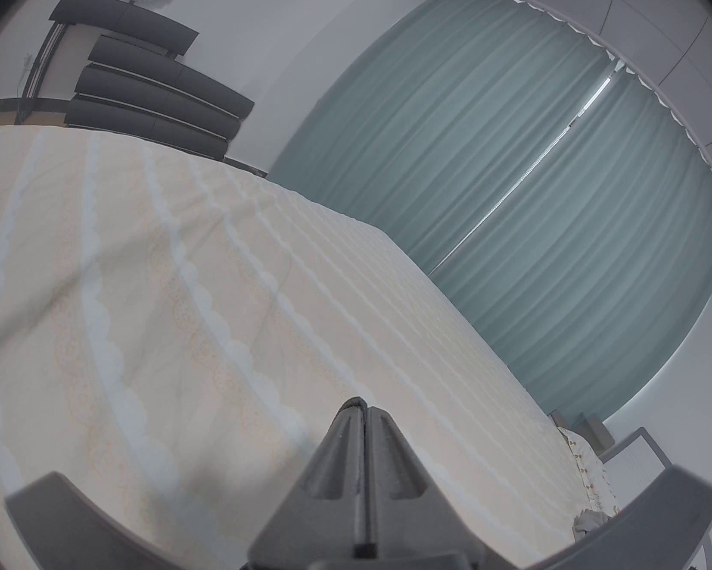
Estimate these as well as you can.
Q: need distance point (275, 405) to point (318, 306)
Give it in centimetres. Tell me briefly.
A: Roughly 13.2 cm in a straight line.
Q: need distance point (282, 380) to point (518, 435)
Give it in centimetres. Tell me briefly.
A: Roughly 55.5 cm in a straight line.
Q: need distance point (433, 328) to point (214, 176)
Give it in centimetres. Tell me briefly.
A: Roughly 52.6 cm in a straight line.
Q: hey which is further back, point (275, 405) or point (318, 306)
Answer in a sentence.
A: Point (318, 306) is the more distant one.
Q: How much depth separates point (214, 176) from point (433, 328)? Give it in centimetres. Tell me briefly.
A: Something like 19.1 cm.
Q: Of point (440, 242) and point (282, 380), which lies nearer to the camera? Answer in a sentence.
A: That would be point (282, 380).
